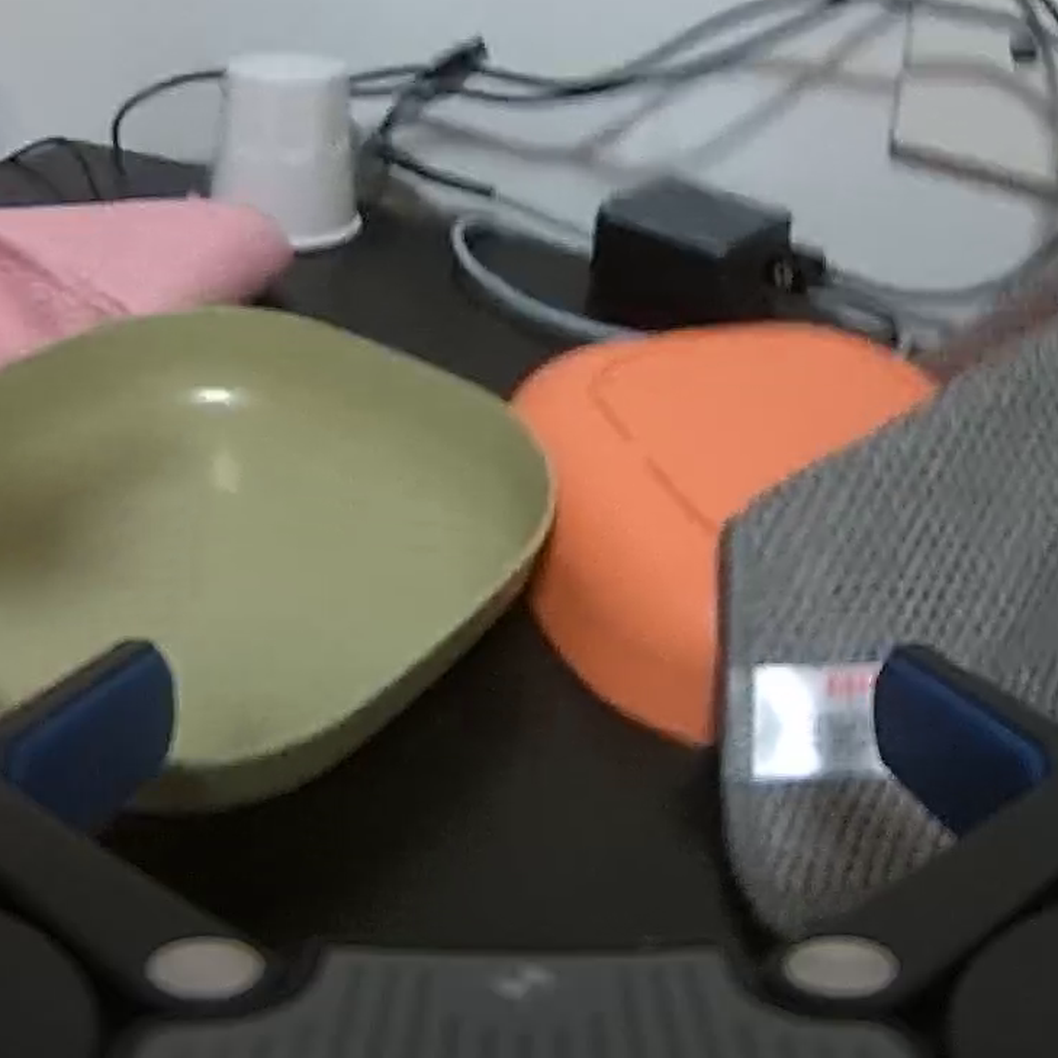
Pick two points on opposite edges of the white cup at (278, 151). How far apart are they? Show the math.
Actual size ≈ 5.4 cm
Edge pixels: (215, 157), (353, 146)
Apparent size = √((353 - 215)² + (157 - 146)²) = 138 px
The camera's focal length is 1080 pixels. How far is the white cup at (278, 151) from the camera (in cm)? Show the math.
Distance = focal length · actual size / apparent size = 1080 · 5.4 / 138 = 42.3 cm
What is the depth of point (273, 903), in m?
0.168
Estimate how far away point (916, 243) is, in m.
0.393
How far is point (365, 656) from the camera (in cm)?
22.0
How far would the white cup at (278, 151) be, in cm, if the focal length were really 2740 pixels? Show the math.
Distance = focal length · actual size / apparent size = 2740 · 5.4 / 138 = 107.2 cm
